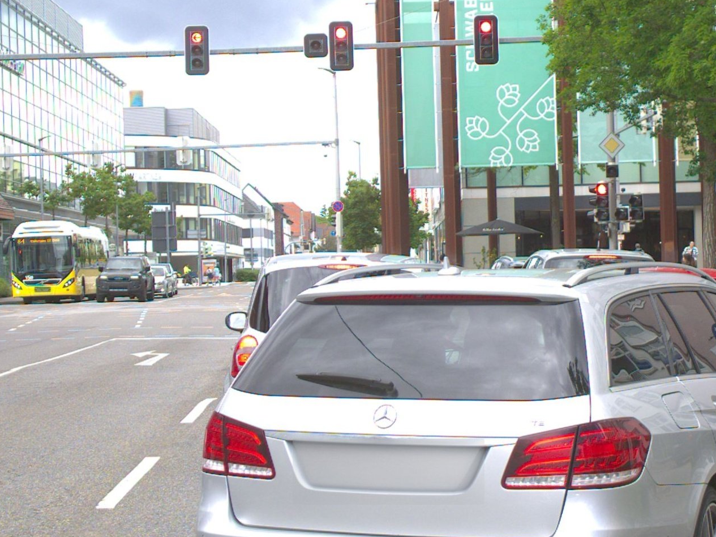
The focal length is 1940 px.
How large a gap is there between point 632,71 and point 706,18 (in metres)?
3.78

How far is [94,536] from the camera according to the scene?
10.7 meters

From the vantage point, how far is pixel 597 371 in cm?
664

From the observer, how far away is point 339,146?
235 feet

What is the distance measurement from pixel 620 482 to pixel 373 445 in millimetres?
874

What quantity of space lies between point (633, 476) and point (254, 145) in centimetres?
6555

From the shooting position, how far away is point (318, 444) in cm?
685

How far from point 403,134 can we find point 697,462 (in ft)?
231

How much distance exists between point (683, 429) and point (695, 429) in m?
0.15

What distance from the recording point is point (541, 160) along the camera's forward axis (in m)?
71.3

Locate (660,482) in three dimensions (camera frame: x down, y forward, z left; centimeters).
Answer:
(73, 662, -104)

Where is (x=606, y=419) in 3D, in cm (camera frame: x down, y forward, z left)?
(51, 654, -84)

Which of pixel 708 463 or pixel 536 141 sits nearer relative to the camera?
pixel 708 463

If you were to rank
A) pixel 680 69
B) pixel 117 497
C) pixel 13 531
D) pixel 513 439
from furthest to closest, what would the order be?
pixel 680 69 → pixel 117 497 → pixel 13 531 → pixel 513 439

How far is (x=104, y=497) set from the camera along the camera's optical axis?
1242 centimetres

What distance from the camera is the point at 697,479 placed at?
22.0 feet

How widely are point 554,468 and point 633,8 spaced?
25498mm

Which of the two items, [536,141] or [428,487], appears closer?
[428,487]

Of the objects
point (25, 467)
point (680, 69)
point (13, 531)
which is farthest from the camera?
point (680, 69)

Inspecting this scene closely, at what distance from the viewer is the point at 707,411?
732 centimetres

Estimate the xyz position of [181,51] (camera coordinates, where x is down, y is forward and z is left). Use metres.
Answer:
(-4.59, 41.32, 3.74)

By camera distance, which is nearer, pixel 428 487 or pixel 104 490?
pixel 428 487

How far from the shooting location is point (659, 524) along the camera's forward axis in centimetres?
665
